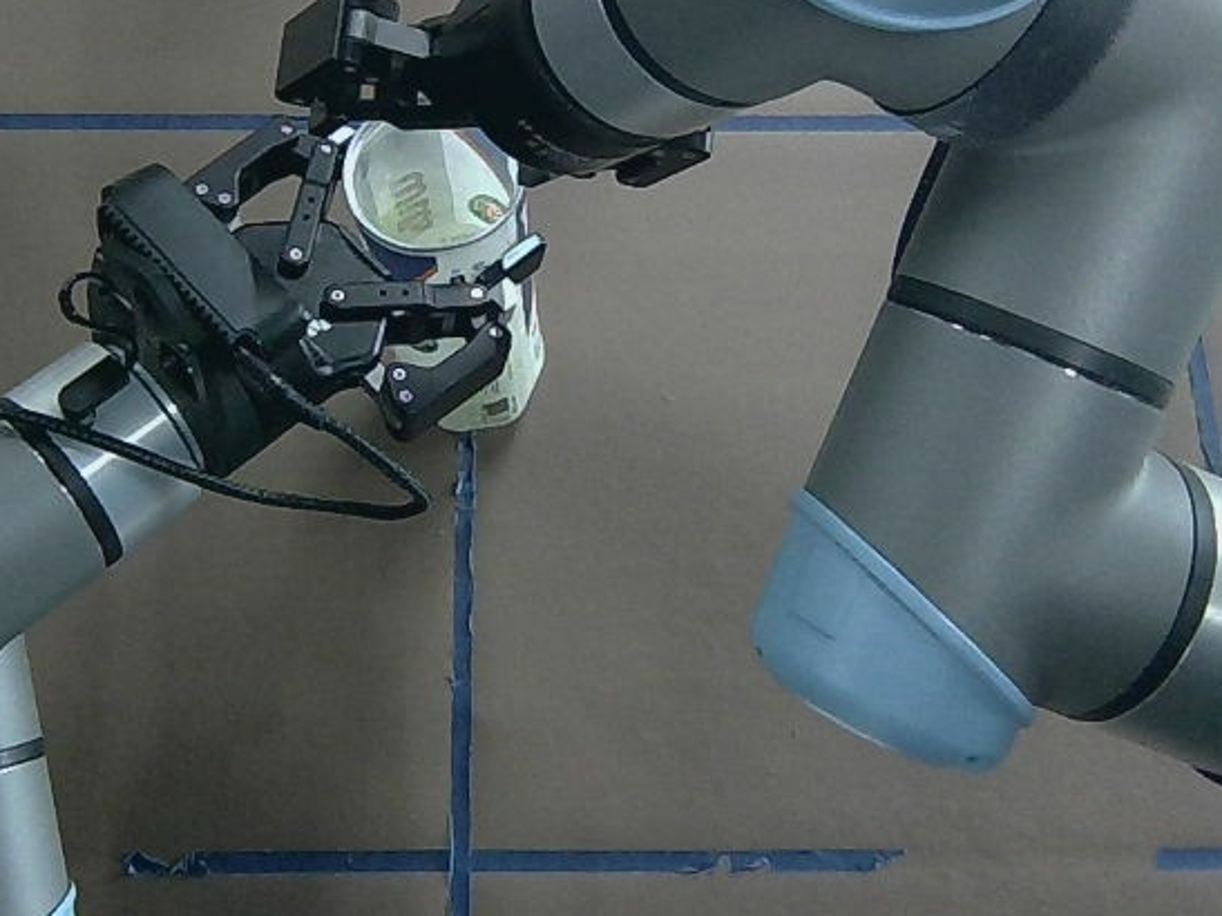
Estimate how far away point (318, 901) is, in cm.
74.7
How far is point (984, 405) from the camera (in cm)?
37.6
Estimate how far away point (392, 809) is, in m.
0.765
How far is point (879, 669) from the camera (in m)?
0.381
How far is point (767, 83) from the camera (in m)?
0.396
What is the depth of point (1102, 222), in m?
0.371
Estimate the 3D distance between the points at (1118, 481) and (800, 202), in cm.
51.3
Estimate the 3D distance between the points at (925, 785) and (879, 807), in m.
0.026
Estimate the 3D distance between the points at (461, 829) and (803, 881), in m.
0.167
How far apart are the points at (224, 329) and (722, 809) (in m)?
0.392
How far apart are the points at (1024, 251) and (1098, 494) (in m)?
0.062
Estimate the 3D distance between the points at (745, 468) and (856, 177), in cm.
18.7
